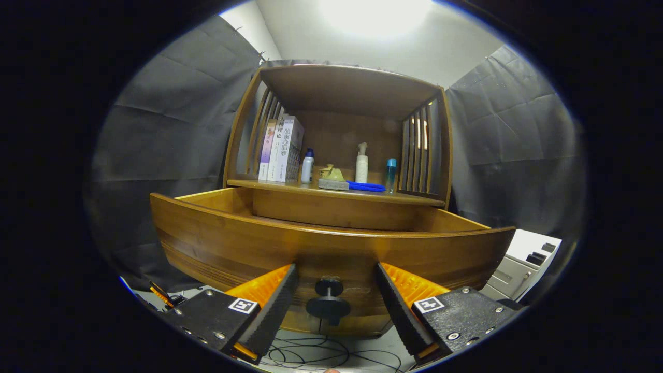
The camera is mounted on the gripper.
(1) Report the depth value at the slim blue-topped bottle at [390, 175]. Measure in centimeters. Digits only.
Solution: 59.9
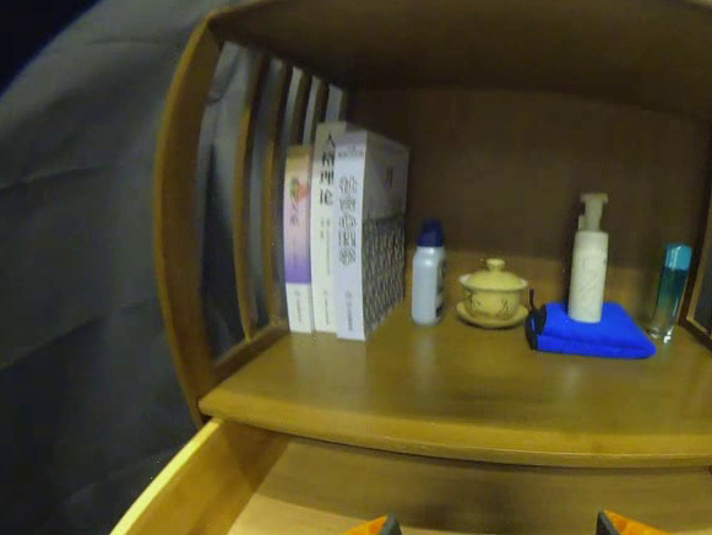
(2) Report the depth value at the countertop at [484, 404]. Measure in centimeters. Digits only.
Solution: 27.9
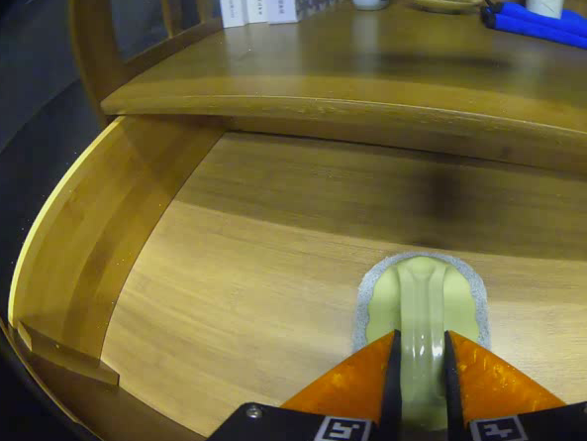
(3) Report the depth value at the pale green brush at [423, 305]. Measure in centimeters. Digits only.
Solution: 13.2
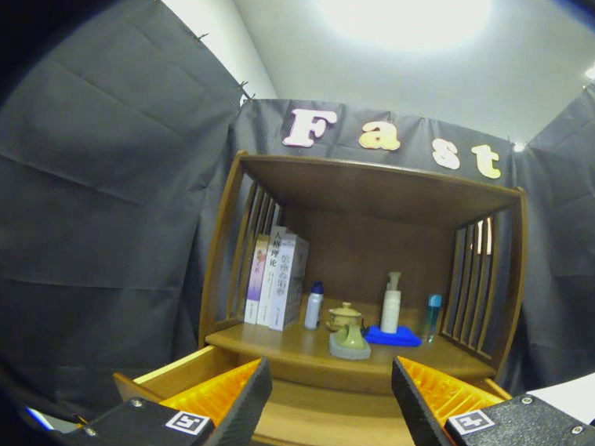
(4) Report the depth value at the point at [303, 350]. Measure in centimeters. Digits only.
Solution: 41.0
